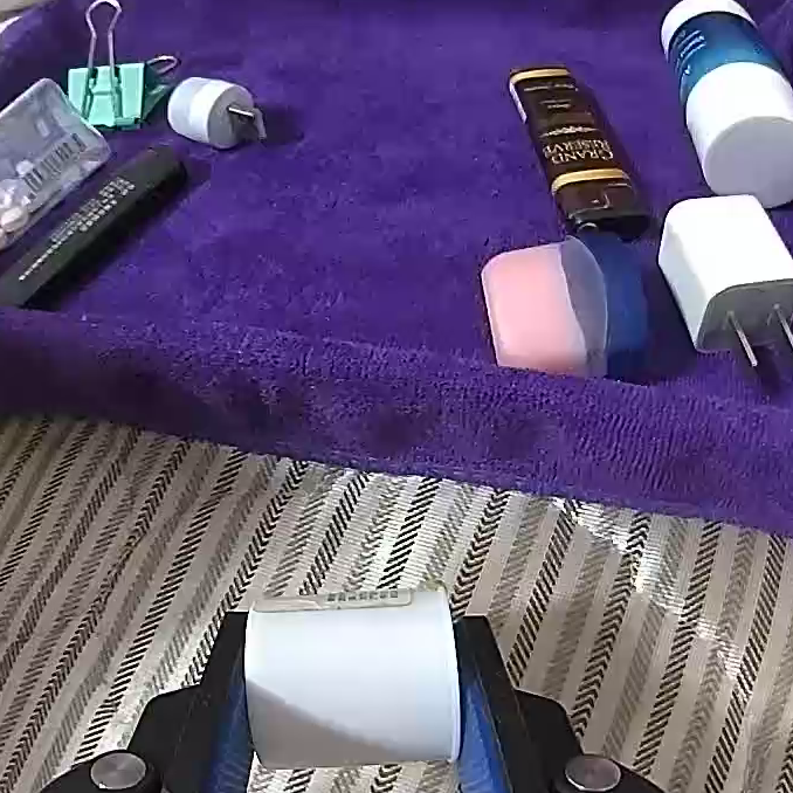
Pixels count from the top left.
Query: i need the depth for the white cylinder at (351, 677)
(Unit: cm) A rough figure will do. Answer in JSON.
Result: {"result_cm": 10}
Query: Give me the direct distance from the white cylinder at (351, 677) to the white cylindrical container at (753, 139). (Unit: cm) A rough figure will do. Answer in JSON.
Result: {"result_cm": 17}
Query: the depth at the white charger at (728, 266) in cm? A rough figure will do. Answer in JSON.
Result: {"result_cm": 14}
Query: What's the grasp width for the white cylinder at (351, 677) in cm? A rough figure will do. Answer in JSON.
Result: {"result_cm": 3}
